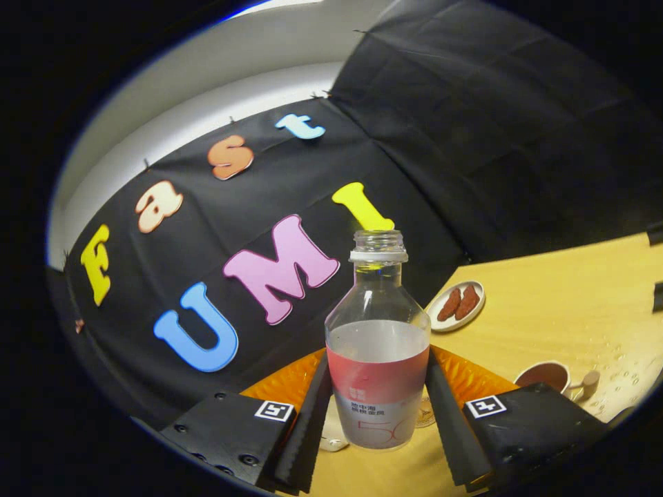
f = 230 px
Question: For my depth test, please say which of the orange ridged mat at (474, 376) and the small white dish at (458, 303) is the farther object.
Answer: the small white dish

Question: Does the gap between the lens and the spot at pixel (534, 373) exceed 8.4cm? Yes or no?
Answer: yes

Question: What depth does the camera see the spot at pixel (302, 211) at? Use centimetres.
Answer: 86.1cm

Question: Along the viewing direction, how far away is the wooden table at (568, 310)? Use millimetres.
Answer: 235mm

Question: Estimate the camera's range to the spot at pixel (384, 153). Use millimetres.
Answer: 1116mm

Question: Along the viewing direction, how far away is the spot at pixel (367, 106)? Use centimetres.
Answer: 104.1cm

